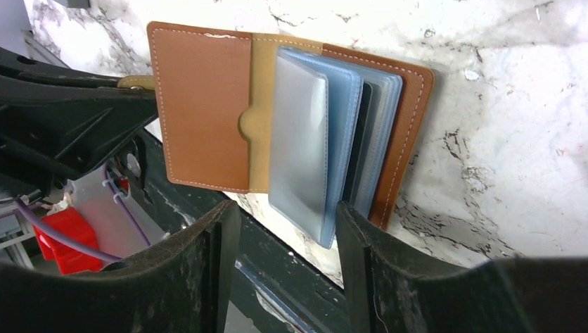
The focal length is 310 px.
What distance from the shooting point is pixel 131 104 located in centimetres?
20.2

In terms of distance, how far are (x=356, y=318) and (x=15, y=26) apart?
2.242 ft

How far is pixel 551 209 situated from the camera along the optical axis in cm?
11.2

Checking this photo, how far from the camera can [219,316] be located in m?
0.109

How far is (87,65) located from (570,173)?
0.462 meters

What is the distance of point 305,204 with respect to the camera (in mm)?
166

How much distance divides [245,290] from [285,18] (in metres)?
0.240

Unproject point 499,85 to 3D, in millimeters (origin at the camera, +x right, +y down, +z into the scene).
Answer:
(76, -30, 111)

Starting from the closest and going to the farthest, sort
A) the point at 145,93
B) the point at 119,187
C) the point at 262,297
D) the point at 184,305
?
the point at 184,305 → the point at 145,93 → the point at 262,297 → the point at 119,187

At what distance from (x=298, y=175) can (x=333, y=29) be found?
7.5 cm

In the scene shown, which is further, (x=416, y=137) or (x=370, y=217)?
(x=370, y=217)

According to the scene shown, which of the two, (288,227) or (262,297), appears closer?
(288,227)

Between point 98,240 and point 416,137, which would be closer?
point 416,137

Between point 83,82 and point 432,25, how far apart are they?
20.2cm

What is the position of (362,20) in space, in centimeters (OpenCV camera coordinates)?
(3.1, -6.5, 13.6)

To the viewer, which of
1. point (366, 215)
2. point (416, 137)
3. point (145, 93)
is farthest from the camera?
point (145, 93)

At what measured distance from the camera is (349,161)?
0.462ft

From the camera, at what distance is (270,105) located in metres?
0.173

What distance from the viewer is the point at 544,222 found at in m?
0.115

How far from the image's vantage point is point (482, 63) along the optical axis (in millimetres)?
112

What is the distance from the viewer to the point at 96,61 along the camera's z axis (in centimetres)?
35.3

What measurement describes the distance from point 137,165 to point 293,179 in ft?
0.868

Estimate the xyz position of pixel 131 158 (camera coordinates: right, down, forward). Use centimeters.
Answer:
(-19.3, -1.0, 36.3)
